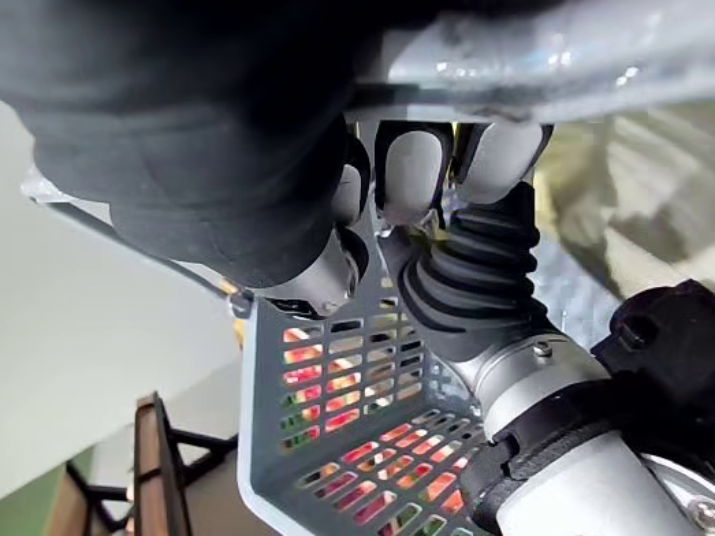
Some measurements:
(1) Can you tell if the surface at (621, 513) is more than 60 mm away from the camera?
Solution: yes
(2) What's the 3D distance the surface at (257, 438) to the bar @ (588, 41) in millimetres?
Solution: 302
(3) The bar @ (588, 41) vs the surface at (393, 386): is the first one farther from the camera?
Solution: no
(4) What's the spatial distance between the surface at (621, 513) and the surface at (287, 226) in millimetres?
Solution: 101
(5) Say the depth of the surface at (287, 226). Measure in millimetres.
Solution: 76
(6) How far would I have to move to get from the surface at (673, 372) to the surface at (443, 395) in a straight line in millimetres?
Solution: 284
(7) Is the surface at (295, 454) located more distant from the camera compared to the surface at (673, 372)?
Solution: yes
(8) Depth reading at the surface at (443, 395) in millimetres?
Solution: 396
